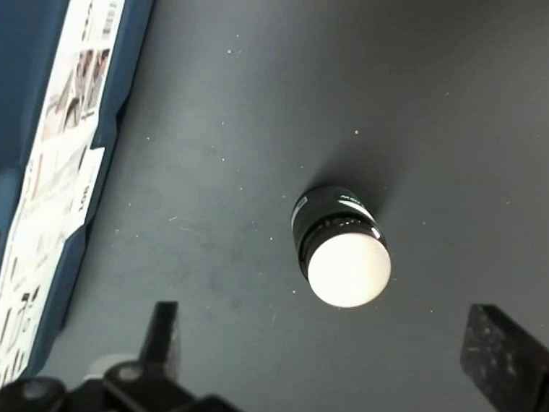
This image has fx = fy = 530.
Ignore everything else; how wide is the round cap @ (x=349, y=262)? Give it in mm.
55 millimeters

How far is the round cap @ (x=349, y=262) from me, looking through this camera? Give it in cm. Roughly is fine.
36 centimeters

